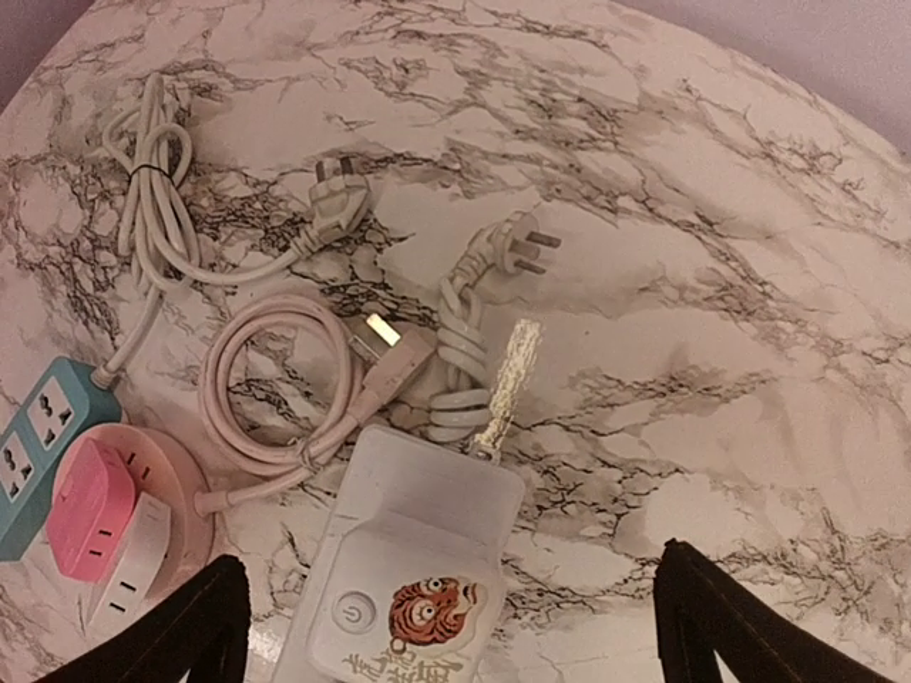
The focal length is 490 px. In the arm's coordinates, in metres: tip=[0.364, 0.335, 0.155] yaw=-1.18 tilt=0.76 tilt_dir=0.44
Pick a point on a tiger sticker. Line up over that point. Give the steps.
Tiger sticker: at (434, 612)
Going straight down, the gripper lands at: (455, 553)
Offset right in the image ≈ -0.007 m
Offset up in the image ≈ -0.019 m
Image right, in the arm's axes = (cos(yaw), sin(yaw)) = (cos(-1.18), sin(-1.18)) = (0.381, -0.925)
Image up, in the arm's axes = (-sin(yaw), cos(yaw)) = (0.925, 0.381)
Move = offset right × image right + offset up × image up = -0.007 × (0.381, -0.925) + (-0.019) × (0.925, 0.381) = (-0.020, -0.001) m
New position = tip + move = (0.364, 0.335) + (-0.020, -0.001) = (0.344, 0.334) m
Distance to move = √((-0.020)² + (-0.001)²) = 0.02002 m
Lined up already (within 0.02 m)? 0.02002 ≥ 0.02, so no
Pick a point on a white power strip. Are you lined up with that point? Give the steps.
White power strip: at (406, 586)
Going straight down, the gripper lands at: (455, 553)
Offset right in the image ≈ -0.015 m
Offset up in the image ≈ -0.011 m
Image right, in the arm's axes = (cos(yaw), sin(yaw)) = (cos(-1.18), sin(-1.18)) = (0.381, -0.925)
Image up, in the arm's axes = (-sin(yaw), cos(yaw)) = (0.925, 0.381)
Move = offset right × image right + offset up × image up = -0.015 × (0.381, -0.925) + (-0.011) × (0.925, 0.381) = (-0.016, 0.010) m
New position = tip + move = (0.364, 0.335) + (-0.016, 0.010) = (0.348, 0.345) m
Distance to move = √((-0.016)² + 0.010²) = 0.019 m
Lined up (within 0.02 m)? 0.019 < 0.02, so yes
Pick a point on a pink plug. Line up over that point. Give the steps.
Pink plug: at (96, 494)
Going straight down, the gripper lands at: (455, 553)
Offset right in the image ≈ -0.166 m
Offset up in the image ≈ 0.008 m
Image right, in the arm's axes = (cos(yaw), sin(yaw)) = (cos(-1.18), sin(-1.18)) = (0.381, -0.925)
Image up, in the arm's axes = (-sin(yaw), cos(yaw)) = (0.925, 0.381)
Move = offset right × image right + offset up × image up = -0.166 × (0.381, -0.925) + 0.008 × (0.925, 0.381) = (-0.056, 0.157) m
New position = tip + move = (0.364, 0.335) + (-0.056, 0.157) = (0.308, 0.492) m
Distance to move = √((-0.056)² + 0.157²) = 0.167 m
Lined up already (within 0.02 m)? 0.167 ≥ 0.02, so no
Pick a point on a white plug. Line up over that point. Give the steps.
White plug: at (116, 604)
Going straight down, the gripper lands at: (455, 553)
Offset right in the image ≈ -0.141 m
Offset up in the image ≈ -0.038 m
Image right, in the arm's axes = (cos(yaw), sin(yaw)) = (cos(-1.18), sin(-1.18)) = (0.381, -0.925)
Image up, in the arm's axes = (-sin(yaw), cos(yaw)) = (0.925, 0.381)
Move = offset right × image right + offset up × image up = -0.141 × (0.381, -0.925) + (-0.038) × (0.925, 0.381) = (-0.089, 0.116) m
New position = tip + move = (0.364, 0.335) + (-0.089, 0.116) = (0.275, 0.451) m
Distance to move = √((-0.089)² + 0.116²) = 0.146 m
Lined up already (within 0.02 m)? 0.146 ≥ 0.02, so no
